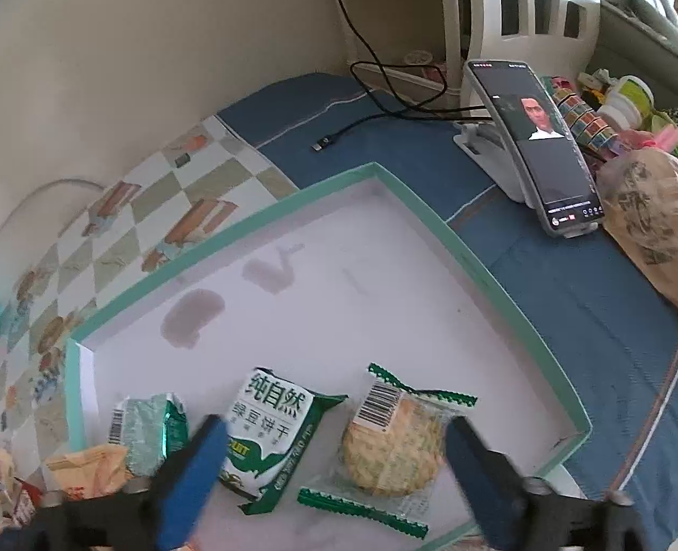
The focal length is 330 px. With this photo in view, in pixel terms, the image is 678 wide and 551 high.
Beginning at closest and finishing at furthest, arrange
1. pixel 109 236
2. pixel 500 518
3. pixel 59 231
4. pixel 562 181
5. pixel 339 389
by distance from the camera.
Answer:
pixel 500 518 → pixel 339 389 → pixel 562 181 → pixel 109 236 → pixel 59 231

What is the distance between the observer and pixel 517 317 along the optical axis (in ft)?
0.529

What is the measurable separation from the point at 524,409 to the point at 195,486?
6.58 inches

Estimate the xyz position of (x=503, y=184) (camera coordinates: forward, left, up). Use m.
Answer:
(0.252, -0.141, 0.084)

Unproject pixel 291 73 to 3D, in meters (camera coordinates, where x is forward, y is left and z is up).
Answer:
(0.469, 0.075, 0.341)

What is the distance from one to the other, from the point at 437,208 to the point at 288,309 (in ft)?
0.461

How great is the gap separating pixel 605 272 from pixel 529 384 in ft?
0.413

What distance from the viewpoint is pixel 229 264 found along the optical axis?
246 mm

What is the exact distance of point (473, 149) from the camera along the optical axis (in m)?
0.286

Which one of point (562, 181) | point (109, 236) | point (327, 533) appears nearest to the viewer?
point (327, 533)

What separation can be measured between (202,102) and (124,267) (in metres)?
0.293

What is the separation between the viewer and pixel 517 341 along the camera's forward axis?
0.167m

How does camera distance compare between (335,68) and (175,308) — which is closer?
(175,308)

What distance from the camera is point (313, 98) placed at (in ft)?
1.308

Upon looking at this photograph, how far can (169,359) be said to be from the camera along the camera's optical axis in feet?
0.680

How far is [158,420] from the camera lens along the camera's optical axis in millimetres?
154

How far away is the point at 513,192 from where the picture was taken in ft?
0.798

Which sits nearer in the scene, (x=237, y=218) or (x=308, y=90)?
(x=237, y=218)

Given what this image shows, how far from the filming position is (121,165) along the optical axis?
0.393m

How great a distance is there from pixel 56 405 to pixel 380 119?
1.463ft

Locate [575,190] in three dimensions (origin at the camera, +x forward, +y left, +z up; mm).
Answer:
(209, -189, 77)

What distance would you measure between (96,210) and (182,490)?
44.0 centimetres

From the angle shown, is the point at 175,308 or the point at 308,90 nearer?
the point at 175,308
